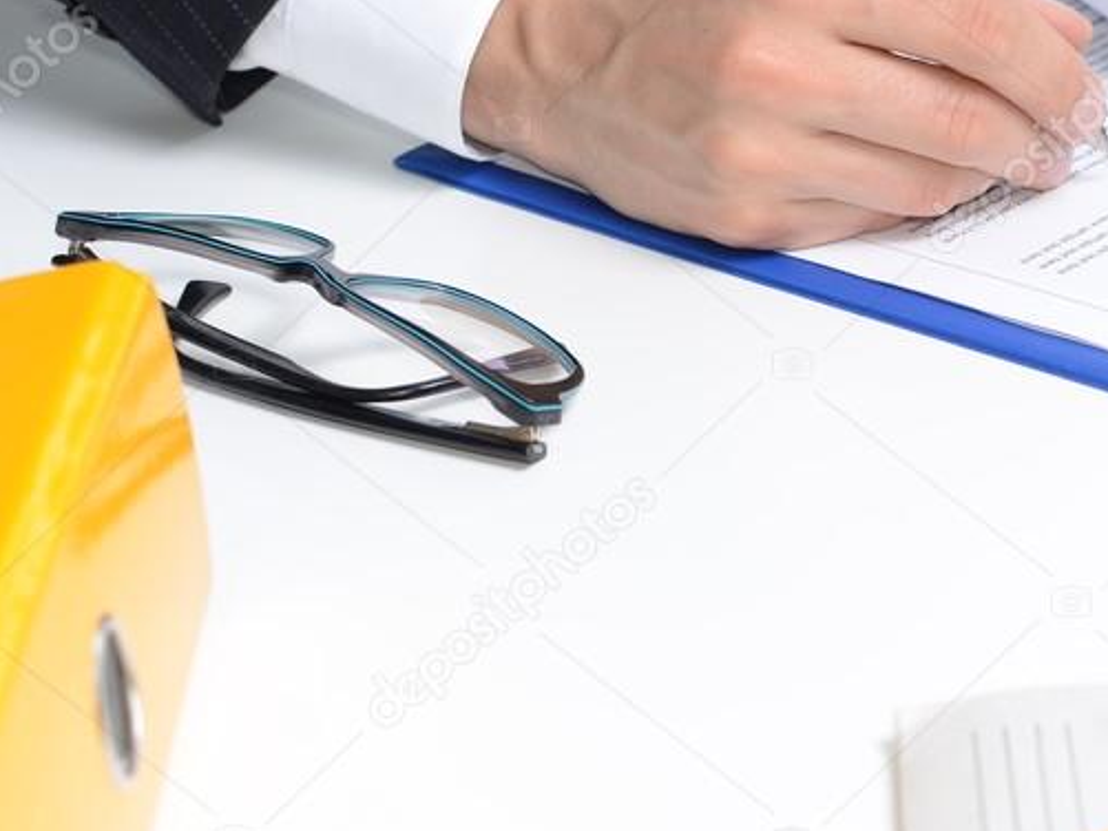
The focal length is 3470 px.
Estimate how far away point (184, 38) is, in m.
0.880
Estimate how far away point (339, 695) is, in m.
0.690
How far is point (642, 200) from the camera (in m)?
0.847
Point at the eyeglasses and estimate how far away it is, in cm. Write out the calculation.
Position in the image: (372, 299)
Edges: (56, 230), (562, 412)
Apparent size = sqrt((562 - 56)**2 + (412 - 230)**2) = 538 px
True size ~ 12.2 cm
Distance from the camera = focal length * true size / apparent size = 3470 * 12.2 / 538 = 78.7 cm
